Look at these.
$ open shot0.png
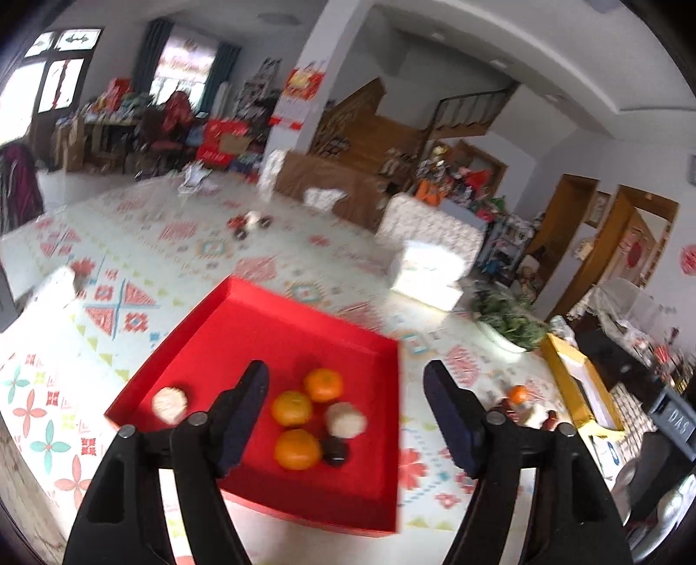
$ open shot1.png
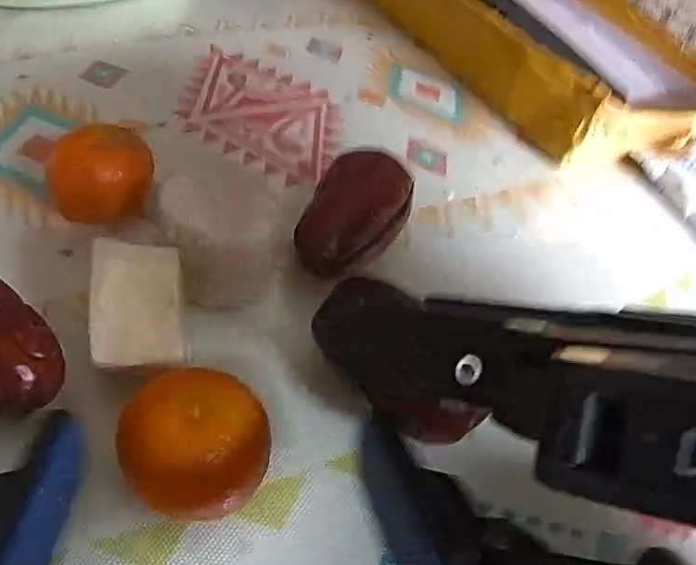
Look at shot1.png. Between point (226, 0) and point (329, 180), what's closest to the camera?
point (329, 180)
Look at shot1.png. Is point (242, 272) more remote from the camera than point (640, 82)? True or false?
false
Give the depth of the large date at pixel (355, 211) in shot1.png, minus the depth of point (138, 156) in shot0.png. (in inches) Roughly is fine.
-75
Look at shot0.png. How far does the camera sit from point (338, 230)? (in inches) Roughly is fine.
27
